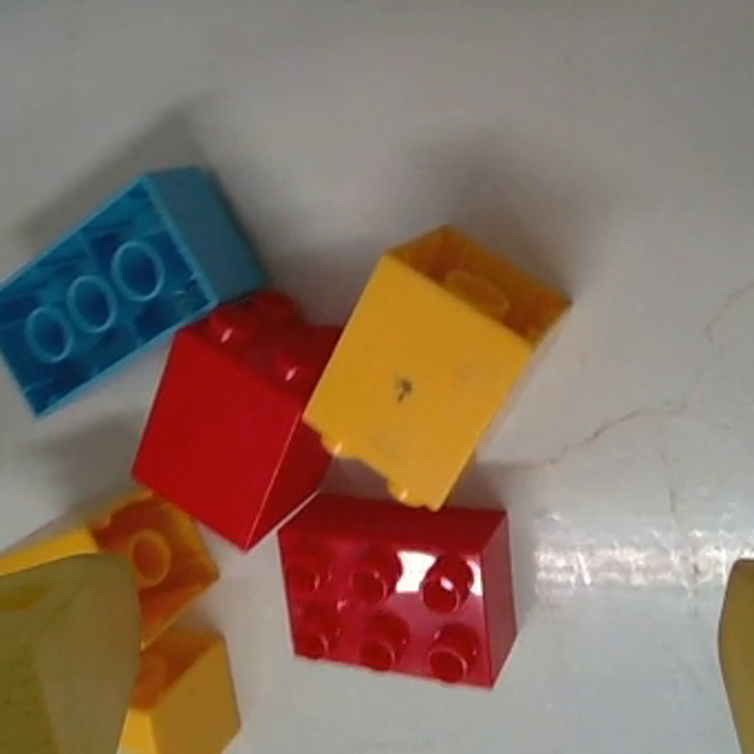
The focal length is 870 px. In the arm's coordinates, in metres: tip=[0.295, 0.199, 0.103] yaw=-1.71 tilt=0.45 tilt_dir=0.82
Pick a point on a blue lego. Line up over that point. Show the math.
Blue lego: pixel (162, 256)
Spot straight below the gripper: (591, 369)
Error right in the picture: about -0.088 m
Error up in the picture: about 0.020 m
Picture right, in the arm's axes = (cos(yaw), sin(yaw)) = (cos(-1.71), sin(-1.71)) = (-0.139, -0.990)
Picture up, in the arm's axes = (-sin(yaw), cos(yaw)) = (0.990, -0.139)
Move = error right * picture right + error up * picture up = -0.088 * (-0.139, -0.990) + 0.020 * (0.990, -0.139) = (0.032, 0.084) m
New position = tip + move = (0.295, 0.199) + (0.032, 0.084) = (0.327, 0.283) m
Length of the move = sqrt(0.032^2 + 0.084^2) = 0.090 m
Lined up already (within 0.02 m)? 0.090 >= 0.02, so no
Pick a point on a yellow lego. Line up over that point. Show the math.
Yellow lego: pixel (450, 322)
Spot straight below the gripper: (591, 369)
Error right in the picture: about -0.019 m
Error up in the picture: about 0.015 m
Picture right, in the arm's axes = (cos(yaw), sin(yaw)) = (cos(-1.71), sin(-1.71)) = (-0.139, -0.990)
Picture up, in the arm's axes = (-sin(yaw), cos(yaw)) = (0.990, -0.139)
Move = error right * picture right + error up * picture up = -0.019 * (-0.139, -0.990) + 0.015 * (0.990, -0.139) = (0.017, 0.017) m
New position = tip + move = (0.295, 0.199) + (0.017, 0.017) = (0.312, 0.216) m
Length of the move = sqrt(0.017^2 + 0.017^2) = 0.024 m
Lined up already (within 0.02 m)? 0.024 >= 0.02, so no
